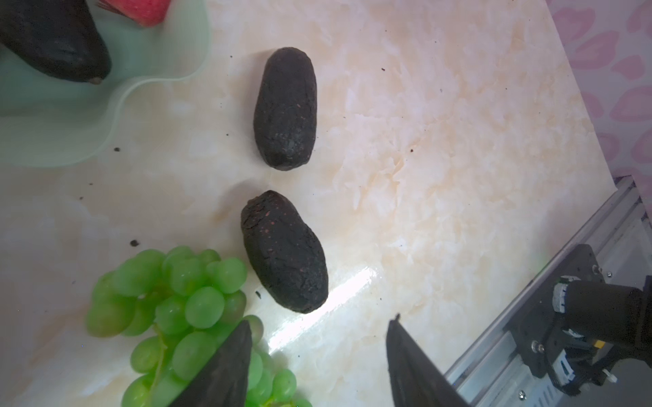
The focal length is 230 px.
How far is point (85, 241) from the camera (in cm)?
15.3
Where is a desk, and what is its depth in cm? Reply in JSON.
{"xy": [440, 176], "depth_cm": 26.5}
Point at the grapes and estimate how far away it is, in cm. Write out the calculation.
Pixel: (177, 299)
Endpoints: (167, 298), (174, 334)
Apparent size = sqrt((174 - 167)**2 + (334 - 298)**2) = 37 px
True size ~ 1.8 cm
Depth = focal length * true size / apparent size = 230 * 1.8 / 37 = 11.2 cm
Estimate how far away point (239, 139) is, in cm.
19.3
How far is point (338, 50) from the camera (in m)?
0.237
